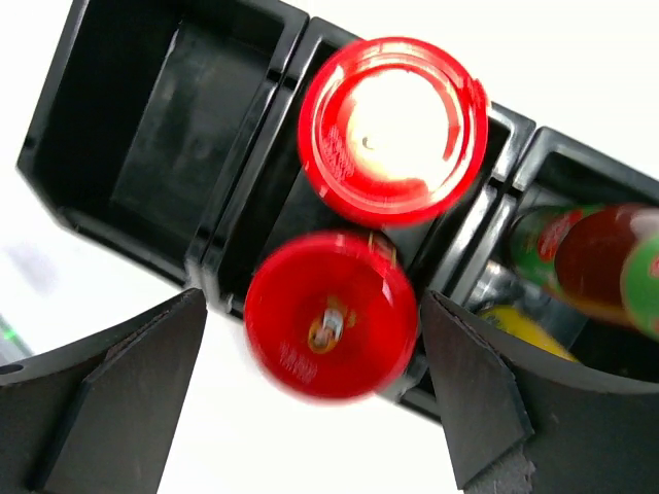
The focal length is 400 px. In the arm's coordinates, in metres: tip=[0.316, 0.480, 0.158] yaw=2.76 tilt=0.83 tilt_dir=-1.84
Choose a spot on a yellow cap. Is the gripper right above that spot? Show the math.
Yellow cap: at (520, 324)
Where the gripper would land: (312, 298)
Offset right in the image ≈ 0.104 m
Offset up in the image ≈ -0.028 m
Image right, in the arm's axes = (cos(yaw), sin(yaw)) = (cos(2.76), sin(2.76)) = (-0.928, 0.372)
Image up, in the arm's axes = (-sin(yaw), cos(yaw)) = (-0.372, -0.928)
Move = offset right * image right + offset up * image up = 0.104 * (-0.928, 0.372) + (-0.028) * (-0.372, -0.928) = (-0.086, 0.065) m
Target = tip + move = (0.316, 0.480) + (-0.086, 0.065) = (0.230, 0.545) m
Distance to move = sqrt((-0.086)^2 + 0.065^2) = 0.108 m
Lined up (within 0.02 m)? 0.108 >= 0.02, so no
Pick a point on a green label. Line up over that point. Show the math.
Green label: at (538, 247)
Where the gripper would land: (312, 298)
Offset right in the image ≈ 0.105 m
Offset up in the image ≈ 0.016 m
Image right, in the arm's axes = (cos(yaw), sin(yaw)) = (cos(2.76), sin(2.76)) = (-0.928, 0.372)
Image up, in the arm's axes = (-sin(yaw), cos(yaw)) = (-0.372, -0.928)
Move = offset right * image right + offset up * image up = 0.105 * (-0.928, 0.372) + 0.016 * (-0.372, -0.928) = (-0.103, 0.024) m
Target = tip + move = (0.316, 0.480) + (-0.103, 0.024) = (0.213, 0.504) m
Distance to move = sqrt((-0.103)^2 + 0.024^2) = 0.106 m
Lined up before the move (within 0.02 m)? 0.106 >= 0.02, so no
